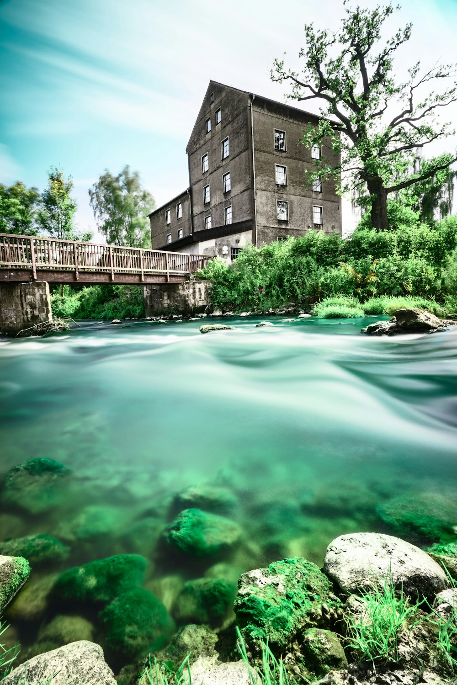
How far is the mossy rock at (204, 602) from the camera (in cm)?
142.6
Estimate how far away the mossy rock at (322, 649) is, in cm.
109.7
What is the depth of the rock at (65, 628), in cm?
132.4
